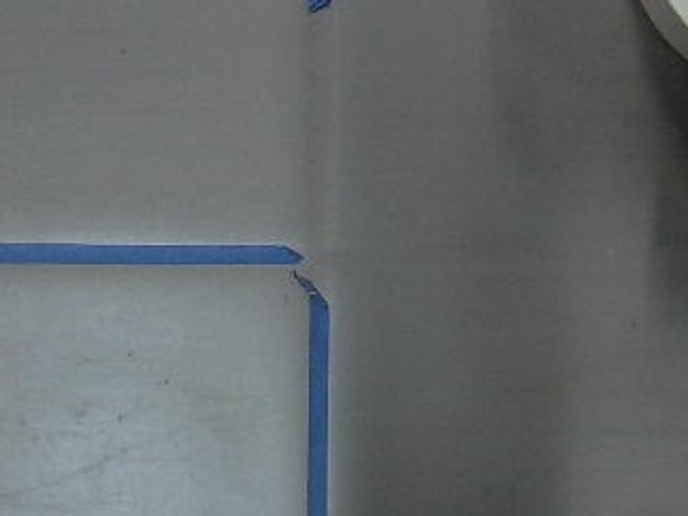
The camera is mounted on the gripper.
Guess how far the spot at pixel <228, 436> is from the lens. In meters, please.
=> 0.504 m.
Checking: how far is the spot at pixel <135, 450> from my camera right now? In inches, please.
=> 19.8 in.
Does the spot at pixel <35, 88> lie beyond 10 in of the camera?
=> Yep.
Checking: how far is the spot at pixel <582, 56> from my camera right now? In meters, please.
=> 0.512 m.
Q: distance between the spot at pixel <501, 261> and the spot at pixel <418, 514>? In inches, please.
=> 5.4 in.
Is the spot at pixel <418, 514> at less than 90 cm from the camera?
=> Yep.
